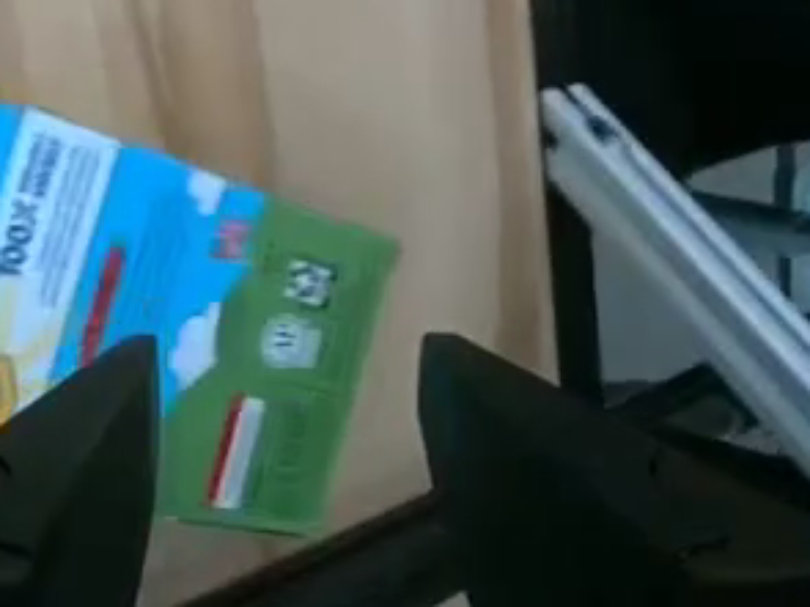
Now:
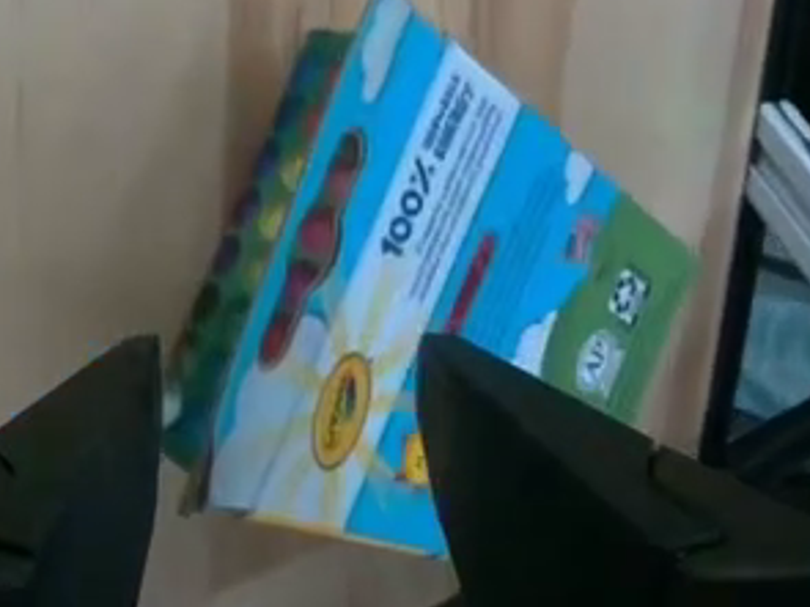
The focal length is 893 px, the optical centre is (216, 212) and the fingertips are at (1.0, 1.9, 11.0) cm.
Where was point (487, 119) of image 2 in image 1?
[83, 161]
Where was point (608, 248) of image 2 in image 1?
[267, 245]
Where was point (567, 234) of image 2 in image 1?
[210, 239]
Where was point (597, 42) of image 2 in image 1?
[301, 69]
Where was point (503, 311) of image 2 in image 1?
[153, 307]
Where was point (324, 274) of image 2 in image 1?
out of view
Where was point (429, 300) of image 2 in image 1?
[62, 305]
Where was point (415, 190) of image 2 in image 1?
[21, 225]
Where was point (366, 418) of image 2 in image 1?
[17, 402]
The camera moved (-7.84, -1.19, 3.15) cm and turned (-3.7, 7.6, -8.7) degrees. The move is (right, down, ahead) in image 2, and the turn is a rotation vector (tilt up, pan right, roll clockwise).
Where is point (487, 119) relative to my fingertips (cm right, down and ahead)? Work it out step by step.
Match in image 1: (83, 161)
Lens distortion: small
Corrected for the turn = (83, 161) rotated by (3.7, -7.6, 8.7) degrees = (-28, 71)
Shift in x = -28 - 487 = -515 px
Pixels from centre = -28 - 216 = -244 px
Depth = (focal length * move right - pixels from centre * move ahead) / shift = (893 * (-7.84) - (-244) * 3.15) / (-515) = (-7001.12 - (-768.6)) / (-515) = -6232.52 / (-515) = 12.1 cm
Right of the camera = (x - centre x) * depth / focal length = (487 - 216) * 12.1 / 893 = 3.7 cm
Down from the camera = (y - centre y) * depth / focal length = (119 - 212) * 12.1 / 893 = -1.3 cm
Offset = (right, down, depth) - fingertips = (3.7, -1.3, 12.1) - (1.0, 1.9, 11.0) = (2.7, -3.2, 1.1) cm
Would closing now pinch that exact spot? no
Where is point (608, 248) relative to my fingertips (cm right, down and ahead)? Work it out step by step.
Match in image 1: (267, 245)
Lens distortion: small
Corrected for the turn = (267, 245) rotated by (3.7, -7.6, 8.7) degrees = (148, 186)
Shift in x = 148 - 608 = -460 px
Pixels from centre = 148 - 216 = -68 px
Depth = (focal length * move right - pixels from centre * move ahead) / shift = (893 * (-7.84) - (-68) * 3.15) / (-460) = (-7001.12 - (-214.2)) / (-460) = -6786.92 / (-460) = 14.8 cm
Right of the camera = (x - centre x) * depth / focal length = (608 - 216) * 14.8 / 893 = 6.5 cm
Down from the camera = (y - centre y) * depth / focal length = (248 - 212) * 14.8 / 893 = 0.6 cm
Offset = (right, down, depth) - fingertips = (6.5, 0.6, 14.8) - (1.0, 1.9, 11.0) = (5.5, -1.3, 3.8) cm
Would closing now pinch that exact spot? no
